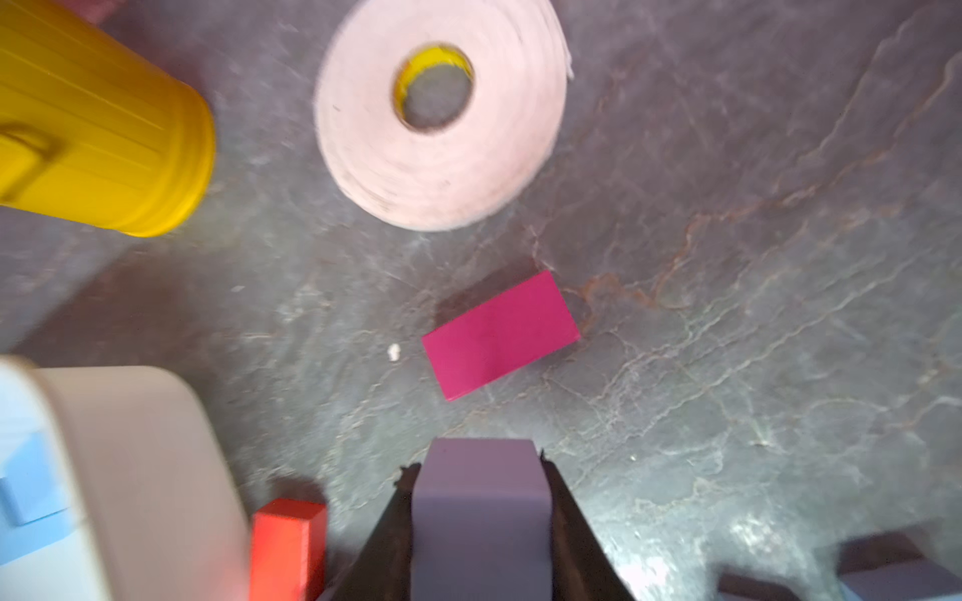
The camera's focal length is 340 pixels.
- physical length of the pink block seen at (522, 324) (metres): 0.059
